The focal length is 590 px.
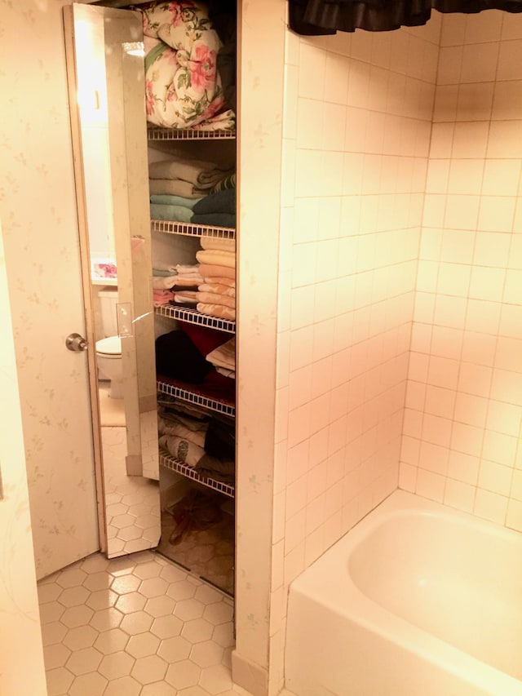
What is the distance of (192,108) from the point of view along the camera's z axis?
1.86 meters

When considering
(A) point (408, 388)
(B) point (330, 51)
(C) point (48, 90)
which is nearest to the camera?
(B) point (330, 51)

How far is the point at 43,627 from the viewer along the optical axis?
2.09 meters

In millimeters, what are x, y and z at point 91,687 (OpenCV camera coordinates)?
(-535, 1073, 1855)

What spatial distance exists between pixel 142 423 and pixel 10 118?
3.83 ft

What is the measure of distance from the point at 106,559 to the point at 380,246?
167cm

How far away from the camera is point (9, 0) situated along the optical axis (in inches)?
69.4

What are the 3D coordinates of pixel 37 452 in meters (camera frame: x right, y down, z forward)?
(-0.82, 0.38, 2.14)

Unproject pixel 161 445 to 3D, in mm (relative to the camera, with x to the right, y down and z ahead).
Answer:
(-419, 410, 2459)

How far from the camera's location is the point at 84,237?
6.91ft

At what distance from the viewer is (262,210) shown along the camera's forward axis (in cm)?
150

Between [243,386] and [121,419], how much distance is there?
0.82 meters

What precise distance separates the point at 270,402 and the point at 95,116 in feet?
3.83

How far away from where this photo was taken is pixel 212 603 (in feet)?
7.30

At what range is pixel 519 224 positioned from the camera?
1.99m

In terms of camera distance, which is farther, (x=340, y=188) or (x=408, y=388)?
(x=408, y=388)

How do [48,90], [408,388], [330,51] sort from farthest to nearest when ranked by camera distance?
[408,388], [48,90], [330,51]

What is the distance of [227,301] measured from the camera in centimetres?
205

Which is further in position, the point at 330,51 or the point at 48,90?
the point at 48,90

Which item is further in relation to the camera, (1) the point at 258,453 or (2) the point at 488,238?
(2) the point at 488,238

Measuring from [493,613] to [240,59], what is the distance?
1996mm

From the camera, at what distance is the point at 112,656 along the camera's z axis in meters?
1.97

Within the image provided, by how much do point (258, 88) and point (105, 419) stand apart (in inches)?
54.0
